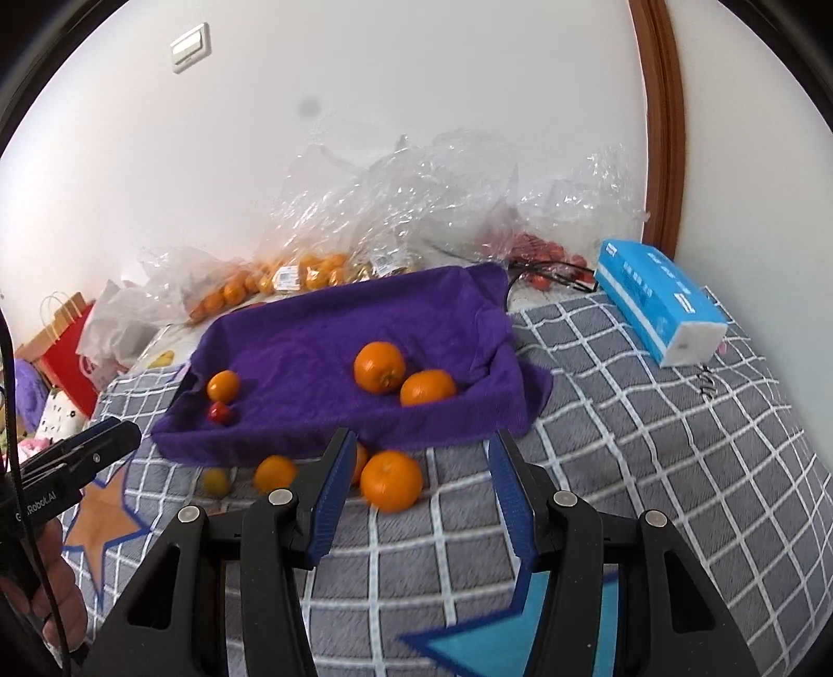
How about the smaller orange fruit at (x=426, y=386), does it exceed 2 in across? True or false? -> false
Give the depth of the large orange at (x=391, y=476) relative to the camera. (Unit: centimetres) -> 18.7 cm
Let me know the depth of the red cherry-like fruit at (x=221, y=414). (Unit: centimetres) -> 25.3 cm
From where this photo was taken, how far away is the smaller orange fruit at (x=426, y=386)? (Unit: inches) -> 9.0 in
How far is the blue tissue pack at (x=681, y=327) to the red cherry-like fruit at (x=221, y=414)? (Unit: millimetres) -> 415 mm
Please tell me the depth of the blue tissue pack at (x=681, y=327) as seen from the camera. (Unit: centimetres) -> 20.5 cm
